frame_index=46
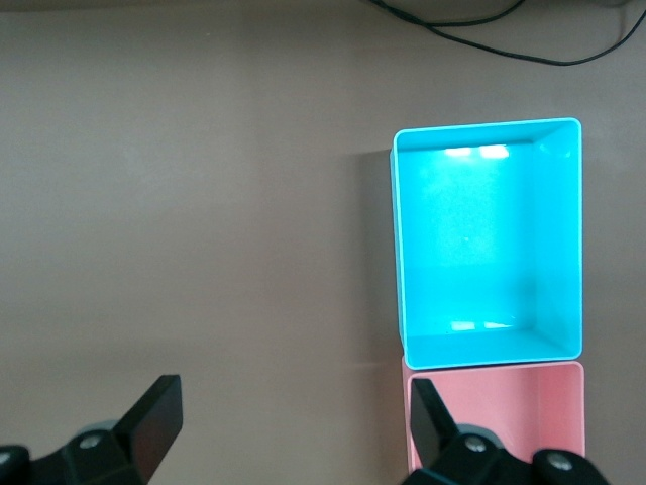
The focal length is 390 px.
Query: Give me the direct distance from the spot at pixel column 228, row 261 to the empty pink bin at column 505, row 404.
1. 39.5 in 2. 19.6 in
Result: 2.
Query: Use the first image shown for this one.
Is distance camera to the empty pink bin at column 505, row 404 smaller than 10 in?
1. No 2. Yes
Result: 1.
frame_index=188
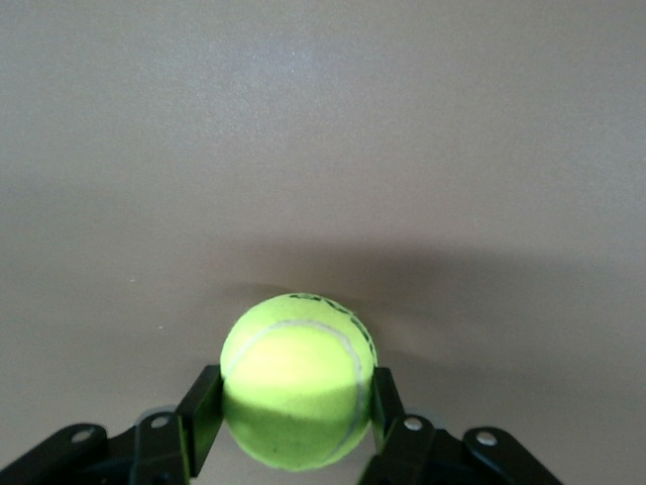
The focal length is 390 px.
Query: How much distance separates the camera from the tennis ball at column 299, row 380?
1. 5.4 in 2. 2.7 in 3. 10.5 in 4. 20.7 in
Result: 1.
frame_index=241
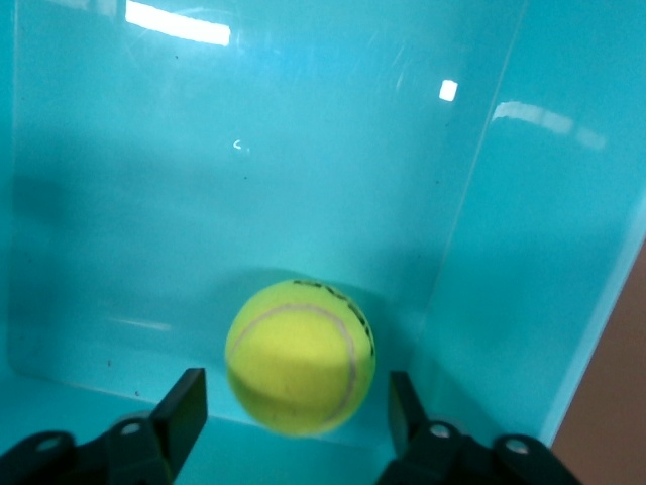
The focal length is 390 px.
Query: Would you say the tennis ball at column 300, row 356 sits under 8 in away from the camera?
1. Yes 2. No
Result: 1.
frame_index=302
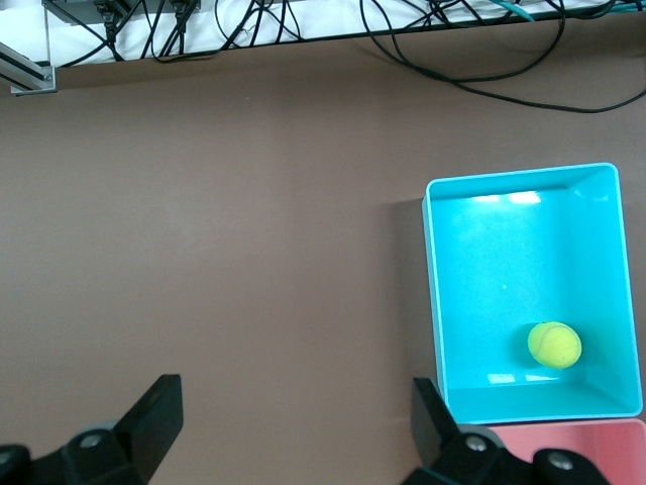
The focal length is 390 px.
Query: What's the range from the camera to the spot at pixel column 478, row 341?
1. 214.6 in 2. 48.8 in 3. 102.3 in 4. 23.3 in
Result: 4.
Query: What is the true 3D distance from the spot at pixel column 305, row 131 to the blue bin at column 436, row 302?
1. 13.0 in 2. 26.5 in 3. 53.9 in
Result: 1.
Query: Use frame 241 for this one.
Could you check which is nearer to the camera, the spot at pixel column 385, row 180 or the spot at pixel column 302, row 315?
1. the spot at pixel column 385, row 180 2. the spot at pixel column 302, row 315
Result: 2.
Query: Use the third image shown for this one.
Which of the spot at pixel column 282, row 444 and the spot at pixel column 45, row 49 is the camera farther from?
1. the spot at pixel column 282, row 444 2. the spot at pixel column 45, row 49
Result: 1.
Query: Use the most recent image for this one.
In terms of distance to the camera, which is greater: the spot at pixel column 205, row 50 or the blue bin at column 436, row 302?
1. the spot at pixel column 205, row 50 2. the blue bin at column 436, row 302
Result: 1.
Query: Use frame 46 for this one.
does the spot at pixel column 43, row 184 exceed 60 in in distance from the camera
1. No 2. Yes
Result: 1.
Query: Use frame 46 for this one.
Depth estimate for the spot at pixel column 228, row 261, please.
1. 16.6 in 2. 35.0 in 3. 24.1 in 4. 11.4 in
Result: 3.
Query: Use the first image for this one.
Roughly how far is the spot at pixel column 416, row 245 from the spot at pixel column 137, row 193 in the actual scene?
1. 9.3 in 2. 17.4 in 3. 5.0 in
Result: 2.
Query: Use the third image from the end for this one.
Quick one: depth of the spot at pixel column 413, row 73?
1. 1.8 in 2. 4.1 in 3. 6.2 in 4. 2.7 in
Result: 3.
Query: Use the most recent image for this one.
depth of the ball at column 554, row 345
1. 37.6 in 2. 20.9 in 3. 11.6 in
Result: 2.
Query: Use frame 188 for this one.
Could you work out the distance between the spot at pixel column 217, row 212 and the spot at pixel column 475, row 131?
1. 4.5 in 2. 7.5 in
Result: 1.
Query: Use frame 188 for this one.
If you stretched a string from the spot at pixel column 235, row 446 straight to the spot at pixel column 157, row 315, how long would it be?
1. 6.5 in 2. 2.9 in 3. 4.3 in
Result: 2.
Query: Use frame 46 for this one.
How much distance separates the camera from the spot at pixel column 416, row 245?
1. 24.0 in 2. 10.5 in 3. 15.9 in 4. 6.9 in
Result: 1.
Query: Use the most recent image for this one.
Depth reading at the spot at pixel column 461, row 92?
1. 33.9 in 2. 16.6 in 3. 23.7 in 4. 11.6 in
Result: 3.
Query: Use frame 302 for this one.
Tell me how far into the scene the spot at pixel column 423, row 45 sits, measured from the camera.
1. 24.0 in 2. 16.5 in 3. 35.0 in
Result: 1.
